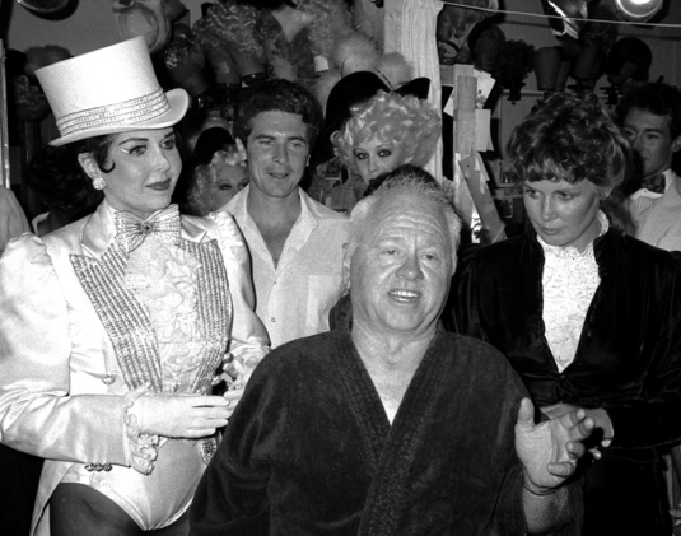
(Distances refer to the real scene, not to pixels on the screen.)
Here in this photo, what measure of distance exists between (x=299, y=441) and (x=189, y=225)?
0.81 m

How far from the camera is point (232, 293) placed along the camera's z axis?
2.20 meters

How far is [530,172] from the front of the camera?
232 centimetres

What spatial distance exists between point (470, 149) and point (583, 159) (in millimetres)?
1852

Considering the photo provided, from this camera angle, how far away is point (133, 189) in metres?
2.02

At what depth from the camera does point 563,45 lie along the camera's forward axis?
7.88 metres

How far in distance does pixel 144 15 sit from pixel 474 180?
10.4 ft

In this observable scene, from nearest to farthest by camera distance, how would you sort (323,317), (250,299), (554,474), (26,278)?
(554,474) → (26,278) → (250,299) → (323,317)

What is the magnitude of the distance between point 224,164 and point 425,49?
1332mm

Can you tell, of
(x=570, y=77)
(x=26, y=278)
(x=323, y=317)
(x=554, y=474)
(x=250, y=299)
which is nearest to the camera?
(x=554, y=474)

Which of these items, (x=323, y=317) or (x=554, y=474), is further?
(x=323, y=317)

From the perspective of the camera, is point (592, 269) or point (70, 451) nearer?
point (70, 451)

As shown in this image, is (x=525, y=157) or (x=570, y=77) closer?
(x=525, y=157)

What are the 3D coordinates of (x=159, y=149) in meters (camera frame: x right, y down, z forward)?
(-0.52, -0.34, 2.05)

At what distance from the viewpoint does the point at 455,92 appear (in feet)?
13.4

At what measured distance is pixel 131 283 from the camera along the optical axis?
2.00m

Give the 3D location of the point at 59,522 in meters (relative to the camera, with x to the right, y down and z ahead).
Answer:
(-0.73, 0.66, 1.87)

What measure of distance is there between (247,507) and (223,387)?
896 millimetres

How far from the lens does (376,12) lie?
511 centimetres

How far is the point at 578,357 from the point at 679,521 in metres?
0.83

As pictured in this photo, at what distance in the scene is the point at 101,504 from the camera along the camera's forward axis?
6.14 feet

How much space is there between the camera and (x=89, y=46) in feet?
23.3

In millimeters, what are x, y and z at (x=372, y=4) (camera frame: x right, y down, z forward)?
(230, -1906, 5167)
